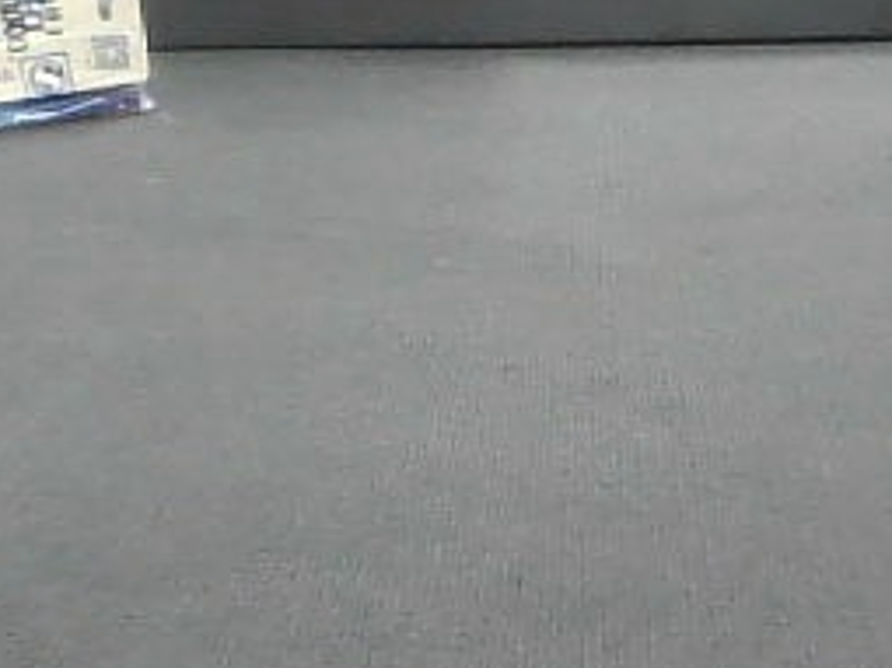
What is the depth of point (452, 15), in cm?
100.4
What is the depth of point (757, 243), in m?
0.653
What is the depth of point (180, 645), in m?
0.380
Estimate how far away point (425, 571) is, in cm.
41.3
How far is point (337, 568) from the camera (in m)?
0.412
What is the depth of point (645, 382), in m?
0.524
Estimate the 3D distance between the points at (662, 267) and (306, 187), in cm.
18.2
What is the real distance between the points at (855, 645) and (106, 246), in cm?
39.6
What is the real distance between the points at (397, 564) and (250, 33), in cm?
67.5
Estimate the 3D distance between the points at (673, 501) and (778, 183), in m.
0.307
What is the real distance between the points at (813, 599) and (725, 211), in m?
0.324
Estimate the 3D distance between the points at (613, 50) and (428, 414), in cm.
54.5
